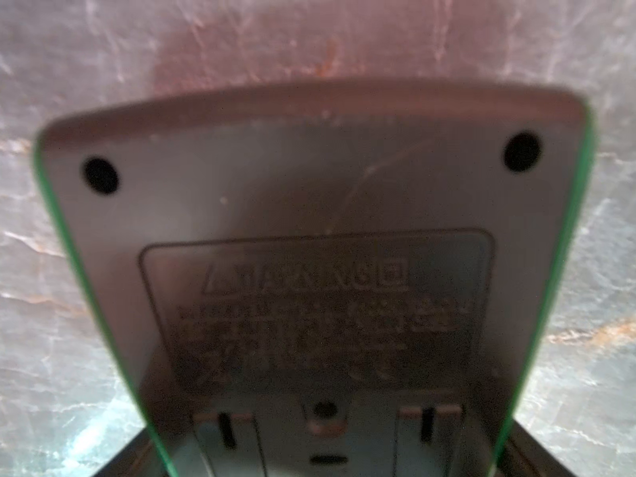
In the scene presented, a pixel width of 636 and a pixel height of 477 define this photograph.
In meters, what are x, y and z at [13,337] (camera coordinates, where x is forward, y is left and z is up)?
(0.093, 0.100, -0.030)

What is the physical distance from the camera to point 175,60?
59 millimetres

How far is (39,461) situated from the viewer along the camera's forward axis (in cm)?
12.2

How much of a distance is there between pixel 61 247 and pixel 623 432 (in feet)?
0.67

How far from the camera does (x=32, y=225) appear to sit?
7.6 cm

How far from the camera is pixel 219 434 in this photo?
62 millimetres

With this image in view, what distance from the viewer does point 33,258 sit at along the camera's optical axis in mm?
81

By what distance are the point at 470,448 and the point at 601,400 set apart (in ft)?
0.25

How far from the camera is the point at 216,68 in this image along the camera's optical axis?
2.32 inches

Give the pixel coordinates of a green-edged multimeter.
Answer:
(315, 247)

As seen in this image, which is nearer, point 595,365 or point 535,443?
point 535,443

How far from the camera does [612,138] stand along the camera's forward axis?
60 mm

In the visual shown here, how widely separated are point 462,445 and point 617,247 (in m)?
0.07

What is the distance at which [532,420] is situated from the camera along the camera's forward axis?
0.10 m

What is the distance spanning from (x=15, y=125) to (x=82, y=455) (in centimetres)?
12.7

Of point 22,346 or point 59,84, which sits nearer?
point 59,84

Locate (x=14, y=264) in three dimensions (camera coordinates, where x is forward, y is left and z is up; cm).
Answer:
(8.2, 8.7, -0.7)

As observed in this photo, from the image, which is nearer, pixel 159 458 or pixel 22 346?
pixel 159 458
